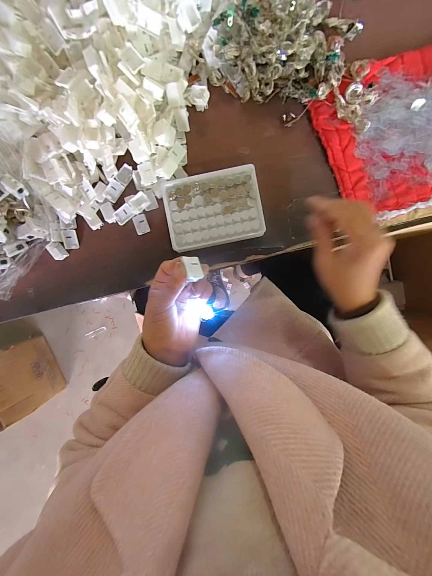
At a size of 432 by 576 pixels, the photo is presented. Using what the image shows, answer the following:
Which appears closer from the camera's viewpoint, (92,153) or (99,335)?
(92,153)

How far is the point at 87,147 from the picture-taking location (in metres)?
0.30

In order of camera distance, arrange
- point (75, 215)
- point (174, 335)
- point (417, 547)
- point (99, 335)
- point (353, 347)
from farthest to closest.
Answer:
1. point (99, 335)
2. point (75, 215)
3. point (353, 347)
4. point (174, 335)
5. point (417, 547)

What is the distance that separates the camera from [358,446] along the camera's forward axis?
183 mm

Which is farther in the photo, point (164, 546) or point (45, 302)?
point (45, 302)

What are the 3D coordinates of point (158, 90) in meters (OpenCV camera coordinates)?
(-0.072, -0.245, 0.297)

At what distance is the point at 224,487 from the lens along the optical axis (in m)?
0.18

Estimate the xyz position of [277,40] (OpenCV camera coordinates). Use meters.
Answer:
(0.077, -0.311, 0.301)

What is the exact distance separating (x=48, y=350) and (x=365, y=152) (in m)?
1.32

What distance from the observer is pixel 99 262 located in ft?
1.21

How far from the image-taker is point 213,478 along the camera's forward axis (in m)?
0.19

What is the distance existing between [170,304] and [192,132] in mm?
257

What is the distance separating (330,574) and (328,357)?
1.002 feet

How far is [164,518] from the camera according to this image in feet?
0.52

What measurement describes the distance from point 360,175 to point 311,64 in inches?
6.45

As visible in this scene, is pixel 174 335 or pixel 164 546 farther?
pixel 174 335

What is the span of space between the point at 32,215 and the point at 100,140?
0.475 ft

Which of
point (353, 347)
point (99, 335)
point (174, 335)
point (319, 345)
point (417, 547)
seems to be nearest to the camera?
point (417, 547)

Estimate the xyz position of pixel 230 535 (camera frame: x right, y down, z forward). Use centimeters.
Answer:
(0.9, 15.9, 15.4)

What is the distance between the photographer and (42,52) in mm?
284

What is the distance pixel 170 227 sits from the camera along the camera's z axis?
33.4 centimetres

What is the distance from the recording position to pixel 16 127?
0.960ft

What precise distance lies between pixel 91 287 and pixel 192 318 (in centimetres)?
18.1
